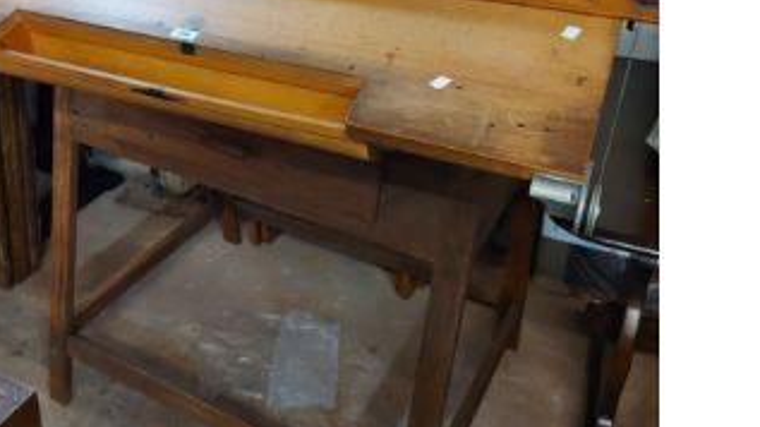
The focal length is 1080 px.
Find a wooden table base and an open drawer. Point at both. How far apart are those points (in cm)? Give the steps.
Wooden table base: pixel (372, 226), depth ≈ 163.9 cm
Open drawer: pixel (183, 80), depth ≈ 160.0 cm
Difference in the image plane ≈ 36.0 cm
Depth difference = 163.9 - 160.0 = 3.9 cm
Straight-line distance = sqrt(difference in the image plane^2 + depth difference^2) = sqrt(36.0^2 + 3.9^2) = 36.2 cm
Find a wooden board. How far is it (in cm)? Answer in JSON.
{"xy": [317, 29], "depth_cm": 154.3}
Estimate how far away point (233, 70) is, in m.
1.561
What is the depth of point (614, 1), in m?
1.477
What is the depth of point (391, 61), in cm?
145.9
